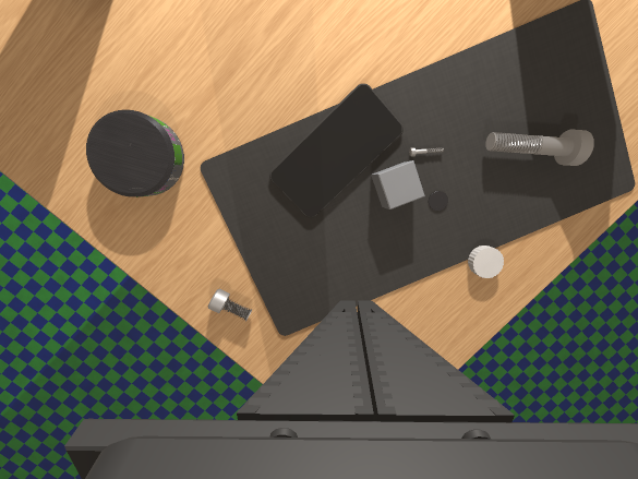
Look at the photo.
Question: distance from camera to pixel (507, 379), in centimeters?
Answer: 117.1 cm

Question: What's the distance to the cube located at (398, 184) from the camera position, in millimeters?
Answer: 331 mm

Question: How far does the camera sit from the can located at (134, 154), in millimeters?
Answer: 325 mm

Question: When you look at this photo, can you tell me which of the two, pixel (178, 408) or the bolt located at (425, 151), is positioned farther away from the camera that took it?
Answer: pixel (178, 408)

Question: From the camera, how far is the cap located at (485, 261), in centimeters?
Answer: 37.7 cm

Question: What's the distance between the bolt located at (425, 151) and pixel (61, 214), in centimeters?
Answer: 40.9 cm

